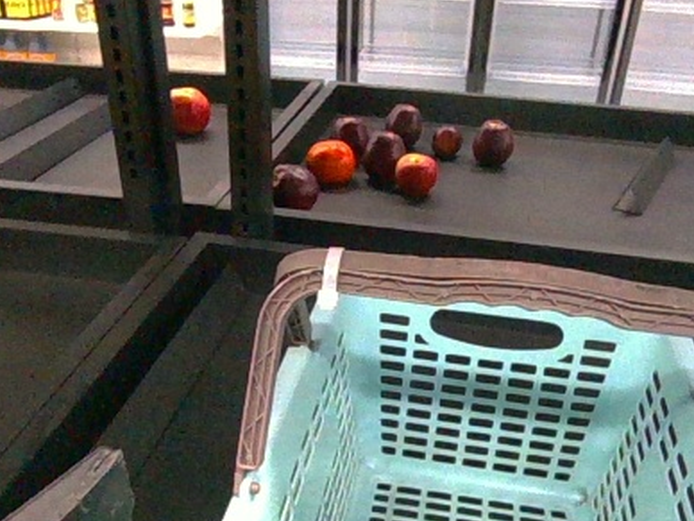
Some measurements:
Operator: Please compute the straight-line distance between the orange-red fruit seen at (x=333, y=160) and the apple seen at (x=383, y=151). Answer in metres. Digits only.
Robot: 0.09
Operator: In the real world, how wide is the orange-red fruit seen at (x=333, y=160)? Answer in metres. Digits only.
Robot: 0.09
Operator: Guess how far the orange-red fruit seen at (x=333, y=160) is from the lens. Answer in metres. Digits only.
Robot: 1.24
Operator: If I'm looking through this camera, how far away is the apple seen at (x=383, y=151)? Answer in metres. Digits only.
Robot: 1.25
